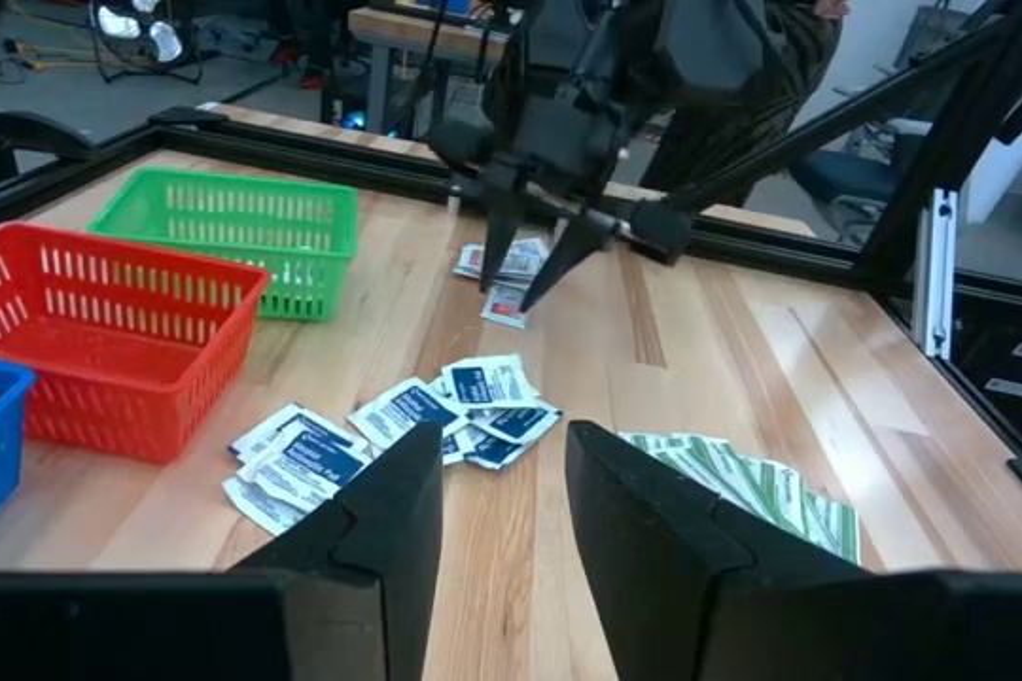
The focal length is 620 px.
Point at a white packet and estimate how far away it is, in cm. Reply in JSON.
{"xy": [407, 405], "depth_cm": 34.2}
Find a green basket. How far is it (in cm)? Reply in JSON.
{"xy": [265, 224], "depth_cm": 46.0}
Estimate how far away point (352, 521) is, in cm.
6.8
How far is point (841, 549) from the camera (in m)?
0.302
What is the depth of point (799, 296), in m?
0.567
